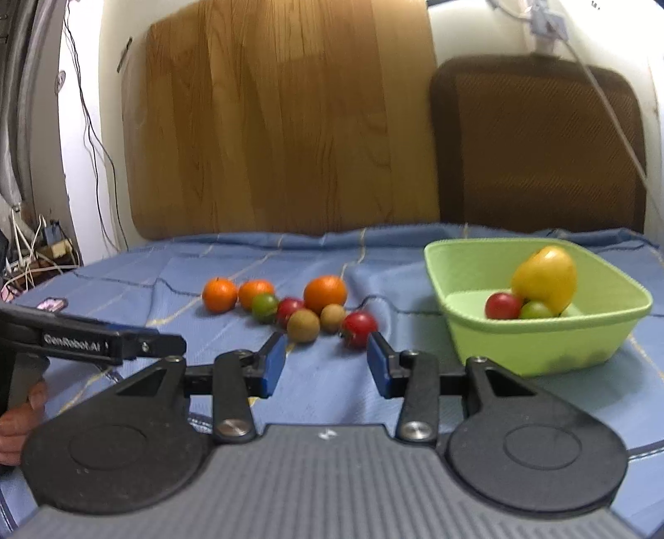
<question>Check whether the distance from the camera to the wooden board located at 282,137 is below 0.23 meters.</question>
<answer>No</answer>
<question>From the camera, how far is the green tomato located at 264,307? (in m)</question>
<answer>0.284 meters</answer>
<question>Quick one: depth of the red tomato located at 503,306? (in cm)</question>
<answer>21.2 centimeters</answer>
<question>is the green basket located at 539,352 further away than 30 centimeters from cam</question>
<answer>No</answer>
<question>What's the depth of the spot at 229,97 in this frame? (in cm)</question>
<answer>51.3 centimeters</answer>
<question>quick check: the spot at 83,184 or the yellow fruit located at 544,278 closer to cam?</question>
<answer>The yellow fruit located at 544,278</answer>
